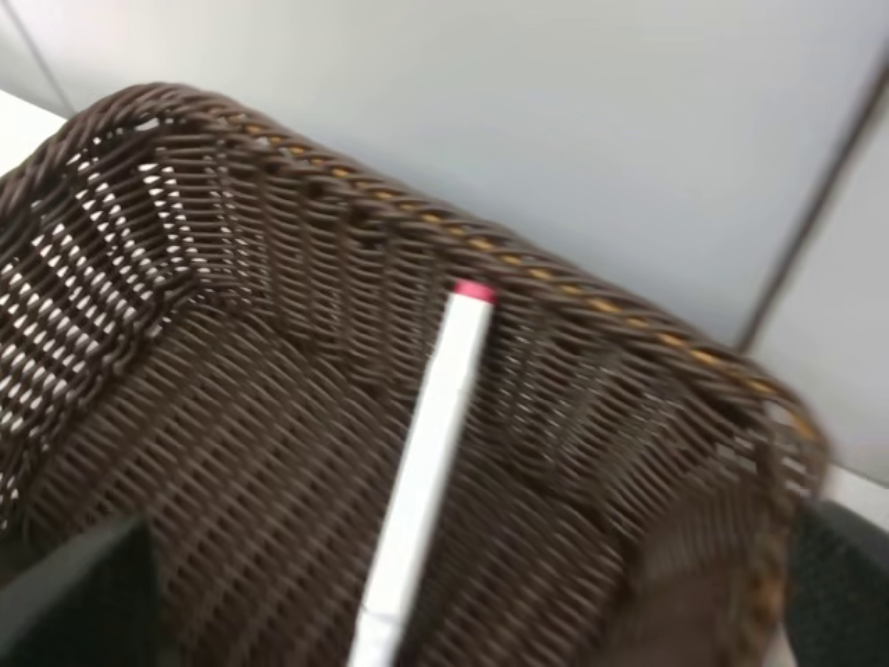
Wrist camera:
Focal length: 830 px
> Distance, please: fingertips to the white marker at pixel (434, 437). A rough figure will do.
23cm
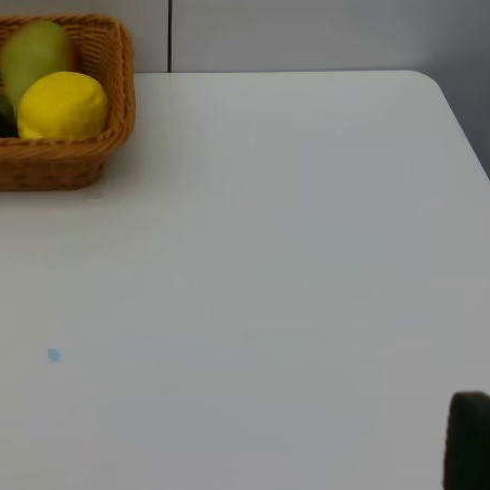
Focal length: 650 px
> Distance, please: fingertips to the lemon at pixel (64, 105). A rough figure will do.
43cm
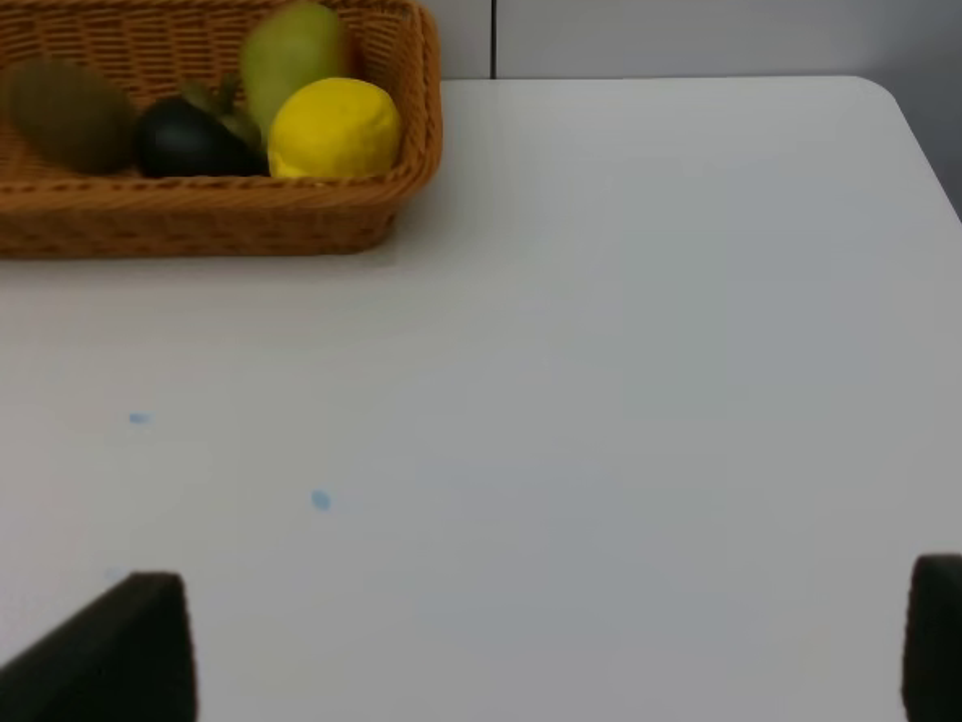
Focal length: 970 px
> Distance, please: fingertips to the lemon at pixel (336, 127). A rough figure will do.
43cm
